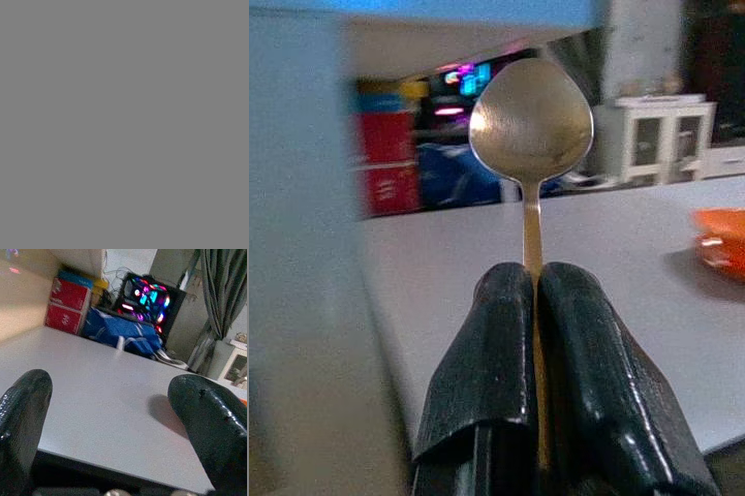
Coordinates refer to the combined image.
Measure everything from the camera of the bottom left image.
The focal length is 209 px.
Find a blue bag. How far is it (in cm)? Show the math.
Position in the image: (124, 334)
Endpoints: (85, 321), (162, 345)
Size in the image = sqrt((162 - 85)**2 + (345 - 321)**2) = 81 px
Physical size ~ 37.4 cm
Distance from the camera = focal length * physical size / size in the image = 209 * 37.4 / 81 = 96.5 cm
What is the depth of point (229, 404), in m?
0.07
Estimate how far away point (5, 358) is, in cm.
41.7
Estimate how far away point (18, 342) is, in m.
0.55
